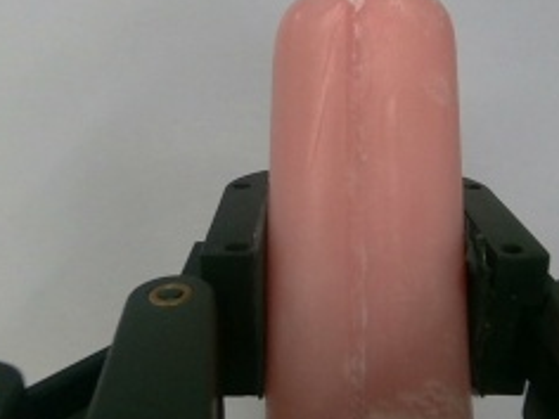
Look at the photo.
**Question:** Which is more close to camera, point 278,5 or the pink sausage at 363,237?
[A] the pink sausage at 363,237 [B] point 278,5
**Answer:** [A] the pink sausage at 363,237

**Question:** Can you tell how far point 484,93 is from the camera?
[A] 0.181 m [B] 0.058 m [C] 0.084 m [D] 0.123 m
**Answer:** [A] 0.181 m

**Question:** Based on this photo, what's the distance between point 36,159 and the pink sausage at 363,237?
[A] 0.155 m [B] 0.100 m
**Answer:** [A] 0.155 m

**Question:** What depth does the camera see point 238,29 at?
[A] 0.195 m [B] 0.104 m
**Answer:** [A] 0.195 m

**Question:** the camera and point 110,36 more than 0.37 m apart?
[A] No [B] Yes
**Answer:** [A] No

